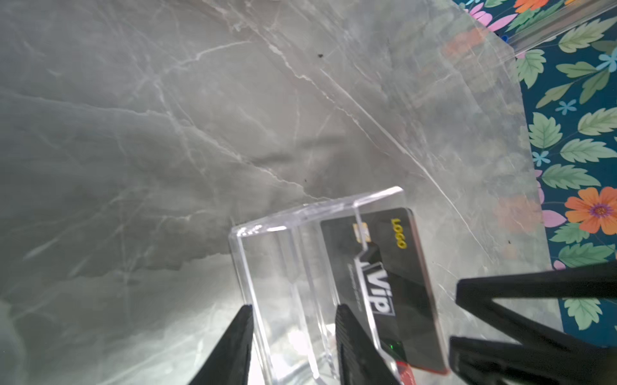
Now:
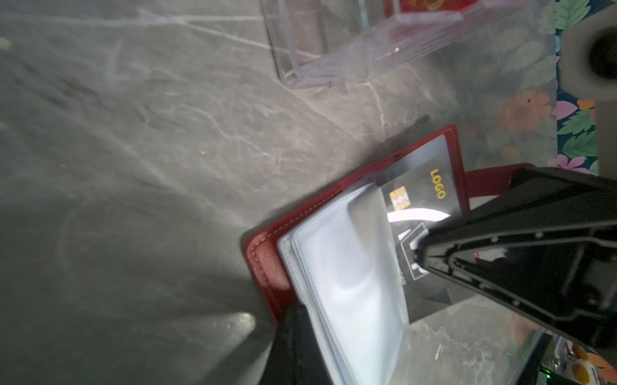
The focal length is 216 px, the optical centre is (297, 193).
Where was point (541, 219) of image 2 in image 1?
moved
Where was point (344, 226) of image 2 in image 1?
out of view
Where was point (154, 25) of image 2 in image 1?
out of view
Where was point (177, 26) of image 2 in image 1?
out of view
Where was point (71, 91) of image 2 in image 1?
out of view
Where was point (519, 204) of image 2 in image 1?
moved
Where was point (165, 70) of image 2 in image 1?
out of view
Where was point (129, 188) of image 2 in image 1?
out of view
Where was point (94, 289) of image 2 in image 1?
out of view
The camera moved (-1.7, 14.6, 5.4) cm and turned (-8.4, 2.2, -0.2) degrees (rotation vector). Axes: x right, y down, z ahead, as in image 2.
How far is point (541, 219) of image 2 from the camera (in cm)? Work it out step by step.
In image 1: it moved, so can't triangulate
Depth ≈ 9.5 cm
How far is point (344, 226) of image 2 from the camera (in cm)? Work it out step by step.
In image 1: out of view, so can't triangulate
Depth ≈ 10.8 cm
